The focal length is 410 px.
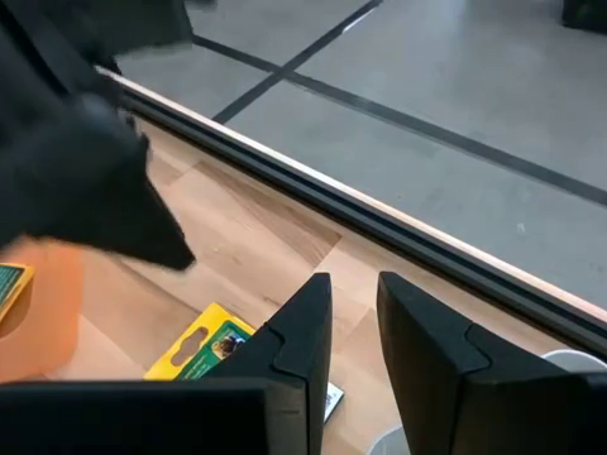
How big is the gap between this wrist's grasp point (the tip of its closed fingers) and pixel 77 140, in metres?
0.093

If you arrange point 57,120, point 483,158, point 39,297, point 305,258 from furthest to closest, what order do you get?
1. point 483,158
2. point 305,258
3. point 39,297
4. point 57,120

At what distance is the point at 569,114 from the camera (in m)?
1.671

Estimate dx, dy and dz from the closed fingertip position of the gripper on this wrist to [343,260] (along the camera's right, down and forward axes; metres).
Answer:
(0.018, 0.010, 0.231)

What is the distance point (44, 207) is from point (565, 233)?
5.006 feet

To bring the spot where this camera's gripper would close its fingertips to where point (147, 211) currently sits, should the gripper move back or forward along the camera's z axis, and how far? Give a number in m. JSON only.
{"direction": "forward", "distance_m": 0.088}

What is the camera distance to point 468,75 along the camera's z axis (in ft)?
6.170

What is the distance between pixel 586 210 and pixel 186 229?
1475 mm

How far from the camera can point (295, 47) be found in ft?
6.946

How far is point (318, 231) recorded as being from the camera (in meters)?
0.360

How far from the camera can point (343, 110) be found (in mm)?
1775

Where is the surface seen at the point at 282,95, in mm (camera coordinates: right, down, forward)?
(-93, -599, 1870)

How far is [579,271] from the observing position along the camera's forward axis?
48.58 inches

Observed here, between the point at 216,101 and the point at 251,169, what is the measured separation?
1.595 m

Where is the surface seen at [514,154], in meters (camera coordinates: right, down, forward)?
(0.816, -0.282, 1.556)

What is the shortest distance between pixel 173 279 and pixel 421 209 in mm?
1200

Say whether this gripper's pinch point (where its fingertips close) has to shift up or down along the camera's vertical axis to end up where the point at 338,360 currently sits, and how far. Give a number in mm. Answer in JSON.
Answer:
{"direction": "down", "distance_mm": 76}

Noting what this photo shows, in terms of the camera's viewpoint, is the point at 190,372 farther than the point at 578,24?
No

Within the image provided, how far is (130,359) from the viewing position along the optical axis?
303 millimetres

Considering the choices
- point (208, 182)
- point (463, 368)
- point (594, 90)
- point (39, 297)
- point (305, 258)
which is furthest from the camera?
point (594, 90)

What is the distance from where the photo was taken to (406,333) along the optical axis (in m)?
0.082

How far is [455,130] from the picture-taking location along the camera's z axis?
65.21 inches

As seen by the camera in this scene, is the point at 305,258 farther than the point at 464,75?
No

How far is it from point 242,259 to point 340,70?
1.811 meters

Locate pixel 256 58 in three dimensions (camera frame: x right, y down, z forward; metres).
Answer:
(-0.237, -0.850, 2.078)

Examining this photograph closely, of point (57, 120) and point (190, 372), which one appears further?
point (190, 372)

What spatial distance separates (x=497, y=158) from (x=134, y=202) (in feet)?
5.270
